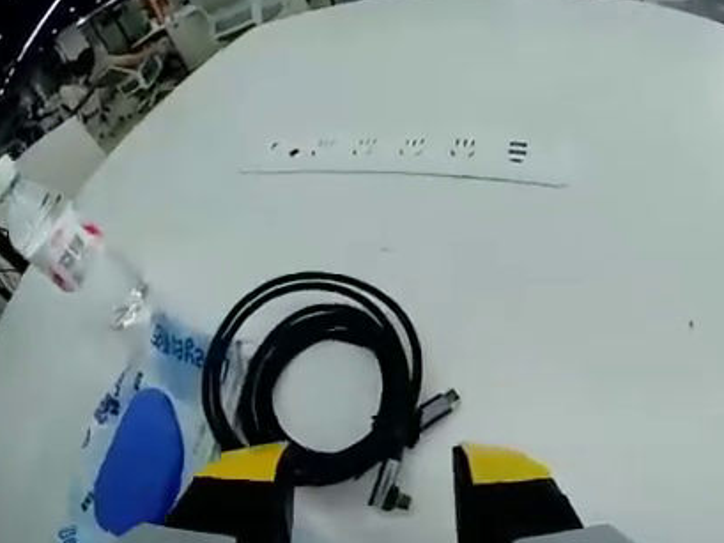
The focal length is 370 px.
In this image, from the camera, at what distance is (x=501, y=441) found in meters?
0.157

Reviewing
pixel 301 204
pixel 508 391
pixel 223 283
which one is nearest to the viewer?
pixel 508 391

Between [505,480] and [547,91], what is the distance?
0.357 metres

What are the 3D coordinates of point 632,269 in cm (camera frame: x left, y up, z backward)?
(-16.3, 0.2, -18.3)

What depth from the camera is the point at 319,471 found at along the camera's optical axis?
159mm

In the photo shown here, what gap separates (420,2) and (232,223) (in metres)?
0.603

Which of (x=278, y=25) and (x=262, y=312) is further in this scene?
(x=278, y=25)

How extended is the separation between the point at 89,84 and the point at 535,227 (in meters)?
4.395

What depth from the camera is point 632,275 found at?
0.595 feet

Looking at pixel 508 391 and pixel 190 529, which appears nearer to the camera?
pixel 190 529

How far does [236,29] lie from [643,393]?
309.3 centimetres

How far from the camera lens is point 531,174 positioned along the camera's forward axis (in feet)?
0.815

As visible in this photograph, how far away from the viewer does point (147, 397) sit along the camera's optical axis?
215 mm

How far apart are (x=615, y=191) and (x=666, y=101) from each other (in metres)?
0.182

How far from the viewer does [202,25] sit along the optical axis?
115.80 inches

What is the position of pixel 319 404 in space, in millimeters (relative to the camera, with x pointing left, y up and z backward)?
(23, -73, -195)

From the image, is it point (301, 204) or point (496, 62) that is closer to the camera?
point (301, 204)

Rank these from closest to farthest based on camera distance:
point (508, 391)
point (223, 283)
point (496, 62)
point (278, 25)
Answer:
point (508, 391)
point (223, 283)
point (496, 62)
point (278, 25)

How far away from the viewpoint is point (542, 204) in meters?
0.230

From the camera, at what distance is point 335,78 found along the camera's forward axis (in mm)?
435

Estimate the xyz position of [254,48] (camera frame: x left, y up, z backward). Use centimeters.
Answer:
(23.4, 48.3, -68.2)

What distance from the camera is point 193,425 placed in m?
0.195

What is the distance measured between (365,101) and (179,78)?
4108 millimetres
